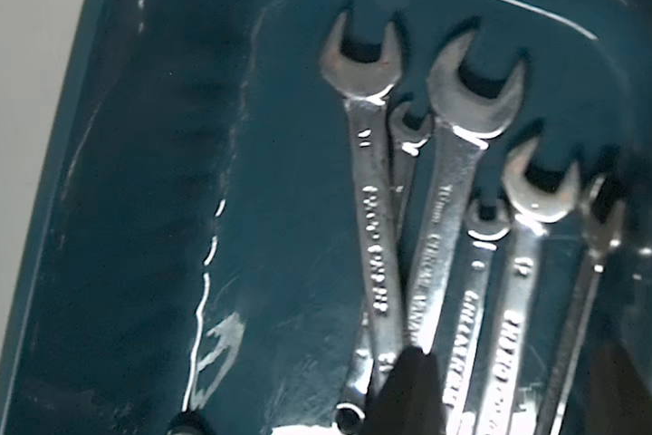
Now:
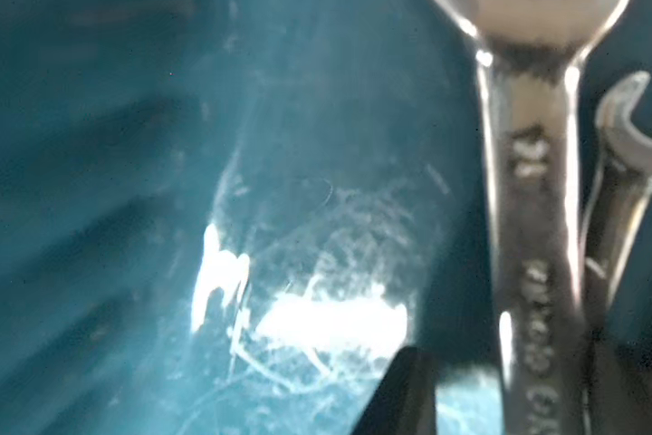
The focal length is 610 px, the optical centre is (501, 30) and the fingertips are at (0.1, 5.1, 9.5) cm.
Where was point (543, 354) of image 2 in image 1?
[375, 231]
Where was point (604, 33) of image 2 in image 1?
[390, 88]
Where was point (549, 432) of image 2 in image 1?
[380, 268]
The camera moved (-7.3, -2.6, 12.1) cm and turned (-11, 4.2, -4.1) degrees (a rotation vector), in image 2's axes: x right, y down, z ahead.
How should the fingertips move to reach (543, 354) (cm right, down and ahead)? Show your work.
Match in image 1: (375, 231)
Lens distortion: small
Corrected for the turn = (375, 231) rotated by (11, -4.2, 4.1) degrees = (324, 99)
Disparity in y = 99 - 354 = -255 px
Pixels from centre = 99 - 30 = 69 px
Depth = (focal length · move down - pixels from centre · move ahead) / disparity = (610 · (-2.6) - 69 · 12.1) / (-255) = (-1586 - 834.9) / (-255) = -2420.9 / (-255) = 9.5 cm
Right of the camera ≈ 0.7 cm
Down from the camera ≈ 4.7 cm
Offset = (right, down, depth) - fingertips = (0.7, 4.7, 9.5) - (0.1, 5.1, 9.5) = (0.6, -0.4, 0.0) cm
Would the fingertips close on that exact spot? yes
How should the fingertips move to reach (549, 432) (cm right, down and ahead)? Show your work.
Match in image 1: (380, 268)
Lens distortion: small
Corrected for the turn = (380, 268) rotated by (11, -4.2, 4.1) degrees = (328, 134)
Disparity in y = 134 - 432 = -298 px
Pixels from centre = 134 - 30 = 104 px
Depth = (focal length · move down - pixels from centre · move ahead) / disparity = (610 · (-2.6) - 104 · 12.1) / (-298) = (-1586 - 1258.4) / (-298) = -2844.4 / (-298) = 9.5 cm
Right of the camera ≈ 0.7 cm
Down from the camera ≈ 5.9 cm
Offset = (right, down, depth) - fingertips = (0.7, 5.9, 9.5) - (0.1, 5.1, 9.5) = (0.6, 0.8, 0.0) cm
Would the fingertips close on that exact spot? yes
